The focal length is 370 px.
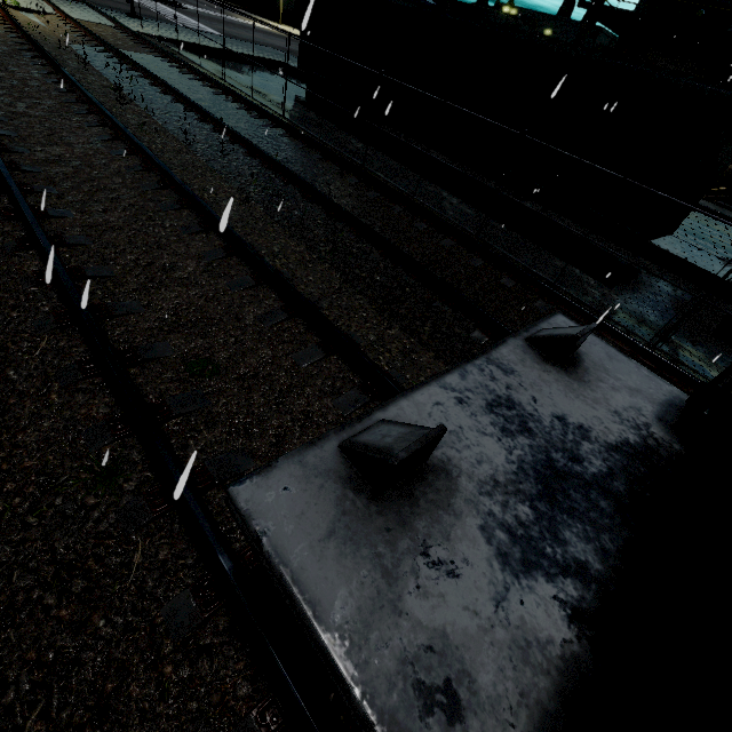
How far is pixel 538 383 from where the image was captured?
2260 mm

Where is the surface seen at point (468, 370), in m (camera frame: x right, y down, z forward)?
(0.61, 0.02, 2.19)

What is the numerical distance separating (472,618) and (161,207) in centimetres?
655

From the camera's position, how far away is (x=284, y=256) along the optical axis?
555 cm

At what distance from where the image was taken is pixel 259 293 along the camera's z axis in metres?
4.70

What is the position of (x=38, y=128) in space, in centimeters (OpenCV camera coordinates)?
(-594, -430, 664)

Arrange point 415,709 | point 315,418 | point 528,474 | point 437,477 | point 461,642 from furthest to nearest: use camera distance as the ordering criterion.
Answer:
point 315,418 > point 528,474 > point 437,477 > point 461,642 > point 415,709

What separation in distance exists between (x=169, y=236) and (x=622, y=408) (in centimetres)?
563

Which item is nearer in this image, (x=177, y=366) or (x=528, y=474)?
(x=528, y=474)

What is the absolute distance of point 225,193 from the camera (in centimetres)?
672

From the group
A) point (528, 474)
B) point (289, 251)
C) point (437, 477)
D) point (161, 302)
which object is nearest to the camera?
point (437, 477)

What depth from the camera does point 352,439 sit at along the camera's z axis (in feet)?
5.15

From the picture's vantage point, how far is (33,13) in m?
14.5

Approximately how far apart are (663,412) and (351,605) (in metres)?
2.35

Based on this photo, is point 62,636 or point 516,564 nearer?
point 516,564

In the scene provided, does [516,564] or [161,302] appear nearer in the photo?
[516,564]

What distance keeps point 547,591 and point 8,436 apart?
144 inches

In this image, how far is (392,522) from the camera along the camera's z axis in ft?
4.59

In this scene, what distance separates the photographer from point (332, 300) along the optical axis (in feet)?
16.5

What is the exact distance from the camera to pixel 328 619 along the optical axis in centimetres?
113

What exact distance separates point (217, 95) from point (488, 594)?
14.9 m

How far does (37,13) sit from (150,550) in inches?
897

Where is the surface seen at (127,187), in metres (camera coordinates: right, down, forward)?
(-3.84, -2.88, 5.89)
